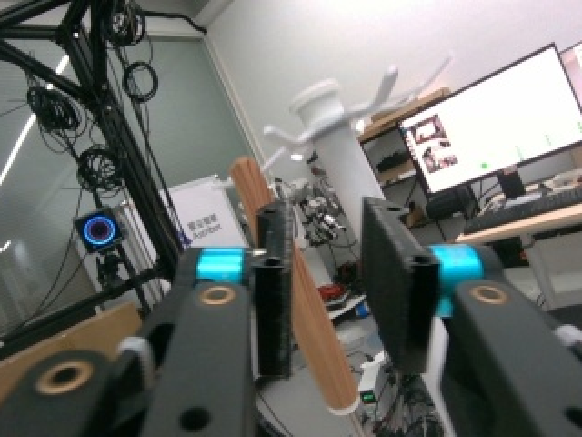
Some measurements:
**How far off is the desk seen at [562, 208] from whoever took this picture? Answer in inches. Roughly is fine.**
51in.

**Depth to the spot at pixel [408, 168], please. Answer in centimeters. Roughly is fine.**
307cm.

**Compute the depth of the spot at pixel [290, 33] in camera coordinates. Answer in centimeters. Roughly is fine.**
335cm.

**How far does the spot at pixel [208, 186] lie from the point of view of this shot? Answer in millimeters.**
2579mm.

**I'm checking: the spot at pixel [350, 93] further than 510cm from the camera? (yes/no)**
No.

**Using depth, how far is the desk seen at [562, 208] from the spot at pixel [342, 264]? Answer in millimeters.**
2287mm.

